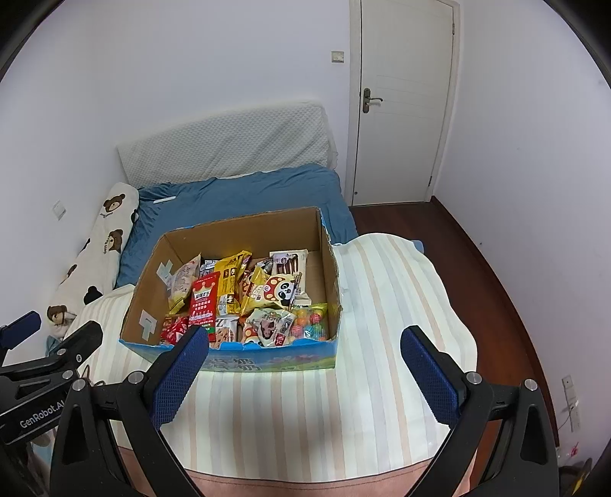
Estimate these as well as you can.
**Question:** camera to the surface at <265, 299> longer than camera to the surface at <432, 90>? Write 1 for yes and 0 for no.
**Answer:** 0

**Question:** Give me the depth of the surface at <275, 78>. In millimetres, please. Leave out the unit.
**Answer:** 1068

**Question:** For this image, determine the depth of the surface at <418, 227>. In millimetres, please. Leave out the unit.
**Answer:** 1708

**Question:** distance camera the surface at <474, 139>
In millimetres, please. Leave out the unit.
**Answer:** 1179

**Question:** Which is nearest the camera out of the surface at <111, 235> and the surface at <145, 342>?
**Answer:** surface at <145, 342>

